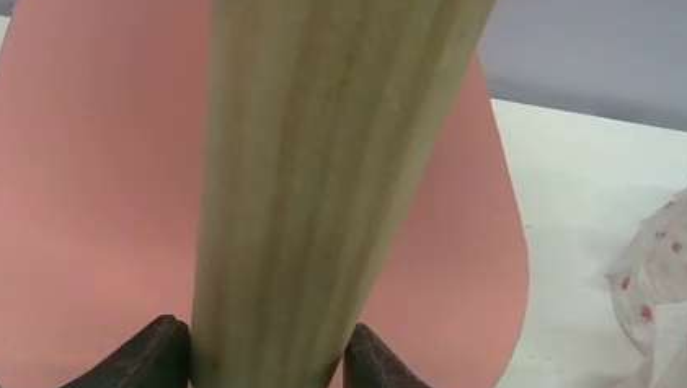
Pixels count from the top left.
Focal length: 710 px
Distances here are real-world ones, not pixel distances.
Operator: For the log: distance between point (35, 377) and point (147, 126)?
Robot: Roughly 8.9 centimetres
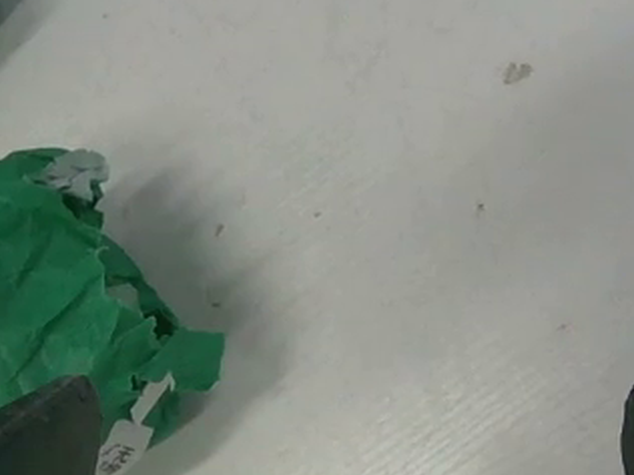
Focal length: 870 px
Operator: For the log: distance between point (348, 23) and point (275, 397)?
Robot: Roughly 15.2 centimetres
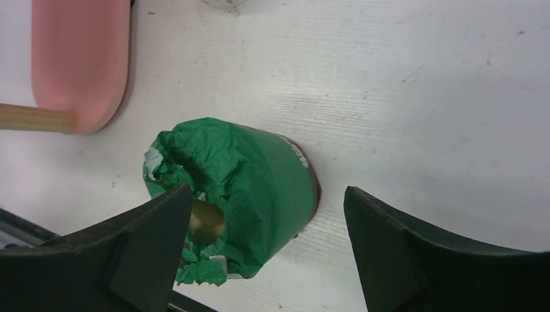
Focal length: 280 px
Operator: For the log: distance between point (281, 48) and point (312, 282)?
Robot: Roughly 24.8 centimetres
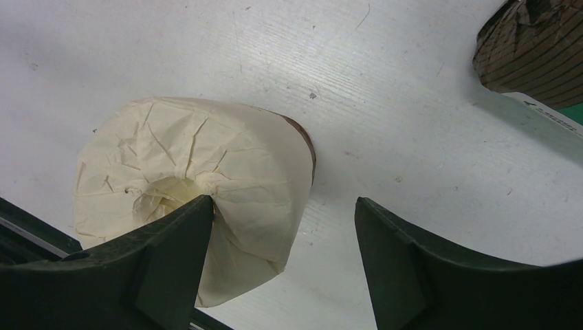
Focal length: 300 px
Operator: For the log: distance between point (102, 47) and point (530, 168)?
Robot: Roughly 35.9 centimetres
